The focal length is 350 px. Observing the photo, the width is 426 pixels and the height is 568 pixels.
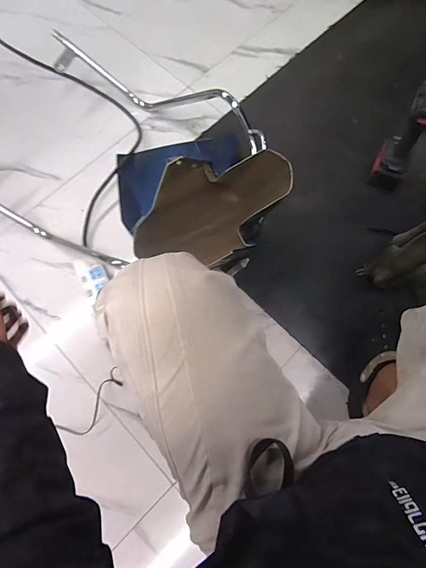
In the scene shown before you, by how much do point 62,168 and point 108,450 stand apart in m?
0.778

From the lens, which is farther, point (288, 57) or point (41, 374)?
point (288, 57)

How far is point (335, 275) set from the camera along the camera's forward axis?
0.914m

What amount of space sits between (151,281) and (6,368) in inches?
8.86

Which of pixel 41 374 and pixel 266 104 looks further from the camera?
pixel 266 104

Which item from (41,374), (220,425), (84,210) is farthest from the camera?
(84,210)

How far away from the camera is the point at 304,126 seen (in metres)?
1.090

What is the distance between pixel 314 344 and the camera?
33.10 inches

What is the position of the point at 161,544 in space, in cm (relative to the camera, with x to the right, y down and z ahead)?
(-10.7, 54.7, 73.9)

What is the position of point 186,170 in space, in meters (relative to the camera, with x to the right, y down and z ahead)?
(-0.056, -0.247, 0.766)

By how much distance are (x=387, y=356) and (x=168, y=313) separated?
531 mm

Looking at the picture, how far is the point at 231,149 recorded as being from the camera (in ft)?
3.302

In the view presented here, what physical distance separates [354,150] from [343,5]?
0.523 m

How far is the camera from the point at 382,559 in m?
0.180

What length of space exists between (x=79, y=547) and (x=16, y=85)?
125.6cm

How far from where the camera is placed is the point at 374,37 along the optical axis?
100.9 cm

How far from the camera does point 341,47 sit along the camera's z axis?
1.043 m

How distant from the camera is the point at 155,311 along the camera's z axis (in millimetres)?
374

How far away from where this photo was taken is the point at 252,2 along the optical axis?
1183 millimetres

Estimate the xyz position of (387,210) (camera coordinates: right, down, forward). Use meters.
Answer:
(0.516, -0.215, 1.017)

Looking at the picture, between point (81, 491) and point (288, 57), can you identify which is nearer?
point (81, 491)

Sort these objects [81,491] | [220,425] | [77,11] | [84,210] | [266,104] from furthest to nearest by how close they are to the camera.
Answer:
[77,11], [266,104], [84,210], [81,491], [220,425]

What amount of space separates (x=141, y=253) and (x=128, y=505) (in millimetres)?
546
